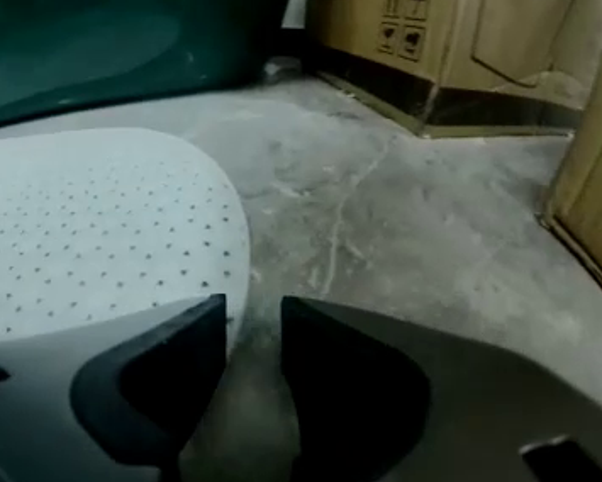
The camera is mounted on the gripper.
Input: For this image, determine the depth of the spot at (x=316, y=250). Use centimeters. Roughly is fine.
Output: Maybe 17 centimeters.
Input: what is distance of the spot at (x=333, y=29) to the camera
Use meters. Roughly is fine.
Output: The camera is 0.42 meters from the spot at (x=333, y=29).
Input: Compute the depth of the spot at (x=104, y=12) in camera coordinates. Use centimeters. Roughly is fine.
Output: It's 19 centimeters away.
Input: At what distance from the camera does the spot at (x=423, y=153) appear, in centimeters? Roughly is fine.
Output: 28 centimeters, roughly.
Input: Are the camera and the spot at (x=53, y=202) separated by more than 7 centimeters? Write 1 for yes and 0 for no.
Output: 1
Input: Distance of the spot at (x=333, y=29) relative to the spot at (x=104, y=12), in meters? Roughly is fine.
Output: About 0.43 meters apart.
